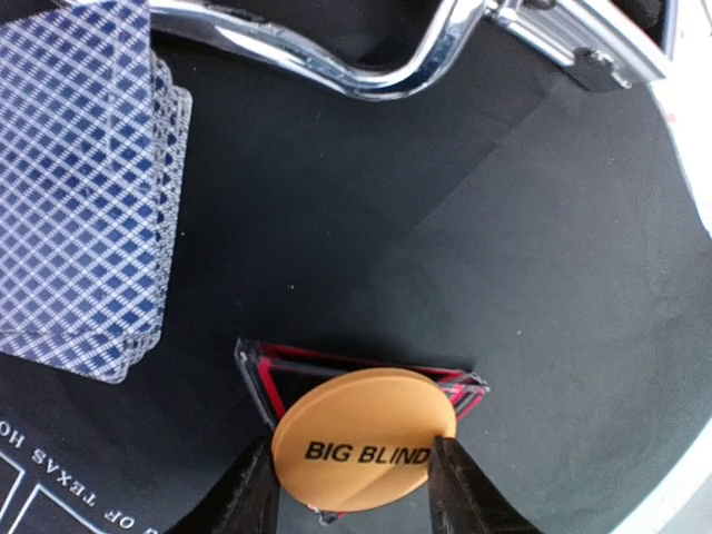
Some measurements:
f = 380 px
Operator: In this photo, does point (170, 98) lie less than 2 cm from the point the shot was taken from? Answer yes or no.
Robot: no
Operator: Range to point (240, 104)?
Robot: 8 cm
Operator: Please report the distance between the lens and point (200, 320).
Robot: 9 cm
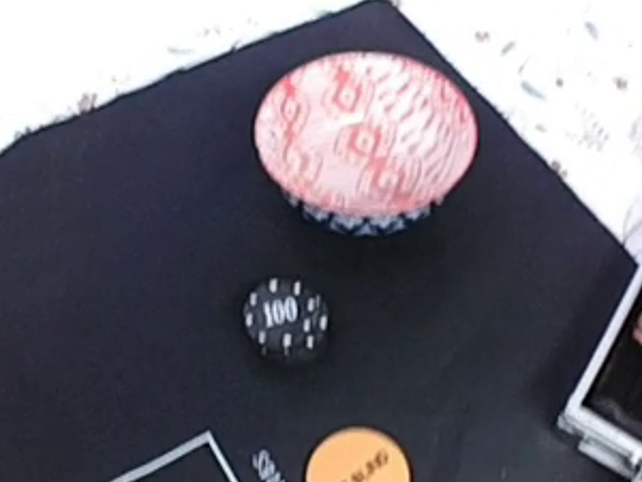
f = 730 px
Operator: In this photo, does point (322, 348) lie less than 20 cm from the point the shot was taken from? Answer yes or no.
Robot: no
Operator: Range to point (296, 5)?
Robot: 54 cm
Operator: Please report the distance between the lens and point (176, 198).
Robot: 43 cm
